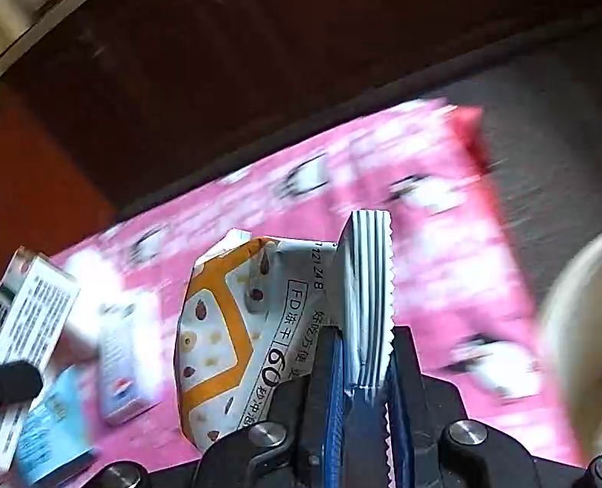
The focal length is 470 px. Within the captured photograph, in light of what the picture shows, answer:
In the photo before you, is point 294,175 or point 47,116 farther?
point 47,116

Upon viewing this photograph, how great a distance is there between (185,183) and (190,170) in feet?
0.16

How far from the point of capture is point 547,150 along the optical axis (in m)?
0.98

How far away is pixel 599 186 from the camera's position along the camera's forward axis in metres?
0.86

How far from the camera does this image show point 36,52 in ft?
3.92

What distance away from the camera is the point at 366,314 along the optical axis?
0.11m

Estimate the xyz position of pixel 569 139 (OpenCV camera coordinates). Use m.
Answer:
(0.626, -0.243, 0.967)

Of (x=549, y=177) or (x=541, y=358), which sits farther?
(x=549, y=177)

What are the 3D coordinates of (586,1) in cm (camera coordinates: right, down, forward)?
(83.5, -72.4, 109.2)

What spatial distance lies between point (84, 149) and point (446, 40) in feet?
3.93

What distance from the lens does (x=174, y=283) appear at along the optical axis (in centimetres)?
41.8

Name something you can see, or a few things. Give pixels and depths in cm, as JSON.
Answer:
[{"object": "wrapper", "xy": [258, 330], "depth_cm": 13.3}]

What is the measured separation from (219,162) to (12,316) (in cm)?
137.9

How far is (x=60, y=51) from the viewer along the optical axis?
1.21m

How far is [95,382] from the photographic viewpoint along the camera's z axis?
15.33 inches

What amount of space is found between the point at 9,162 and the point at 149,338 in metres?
1.18

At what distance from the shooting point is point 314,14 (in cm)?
117.5

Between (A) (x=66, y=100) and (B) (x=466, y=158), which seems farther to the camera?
(A) (x=66, y=100)
